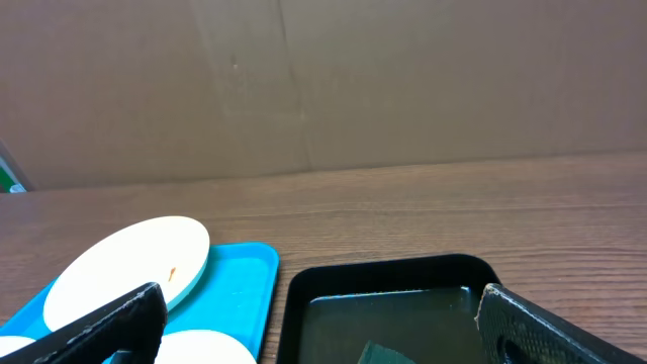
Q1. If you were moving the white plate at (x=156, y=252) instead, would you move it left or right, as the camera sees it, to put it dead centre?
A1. right

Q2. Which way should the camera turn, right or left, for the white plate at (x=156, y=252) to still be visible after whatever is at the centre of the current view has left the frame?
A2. left

